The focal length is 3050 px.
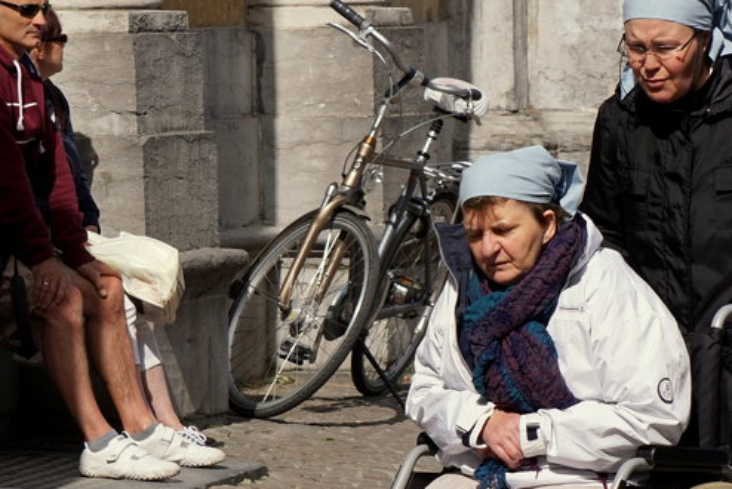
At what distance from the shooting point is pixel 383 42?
38.5 ft

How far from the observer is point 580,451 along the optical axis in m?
5.84

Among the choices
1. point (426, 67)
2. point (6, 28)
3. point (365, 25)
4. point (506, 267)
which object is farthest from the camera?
point (426, 67)

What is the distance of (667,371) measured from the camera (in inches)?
231

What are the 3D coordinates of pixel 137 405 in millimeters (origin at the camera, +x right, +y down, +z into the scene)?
(-733, 516, 9790)

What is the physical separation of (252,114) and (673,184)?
20.1 ft

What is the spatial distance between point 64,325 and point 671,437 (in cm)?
404

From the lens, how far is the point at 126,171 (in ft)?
34.3

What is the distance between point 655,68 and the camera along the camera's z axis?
626 centimetres

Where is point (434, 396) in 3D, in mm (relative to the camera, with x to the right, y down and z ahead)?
(136, 299, 6001)

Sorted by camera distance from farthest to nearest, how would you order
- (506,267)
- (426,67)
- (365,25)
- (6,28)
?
1. (426,67)
2. (365,25)
3. (6,28)
4. (506,267)

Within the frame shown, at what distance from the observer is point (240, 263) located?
1100 centimetres

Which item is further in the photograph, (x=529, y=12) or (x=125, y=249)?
(x=529, y=12)

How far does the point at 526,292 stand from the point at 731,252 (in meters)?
0.60

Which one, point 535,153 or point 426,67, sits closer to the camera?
point 535,153

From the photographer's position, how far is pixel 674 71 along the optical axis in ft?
20.5

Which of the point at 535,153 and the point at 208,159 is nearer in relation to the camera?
the point at 535,153

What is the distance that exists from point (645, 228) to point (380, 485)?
11.8ft

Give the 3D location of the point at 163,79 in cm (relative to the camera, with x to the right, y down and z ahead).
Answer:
(-70, -58, 1067)

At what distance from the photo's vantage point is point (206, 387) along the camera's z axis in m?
11.0

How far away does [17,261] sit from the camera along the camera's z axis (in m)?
9.58

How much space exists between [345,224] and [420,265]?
0.58 meters

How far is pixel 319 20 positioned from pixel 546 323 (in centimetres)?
660
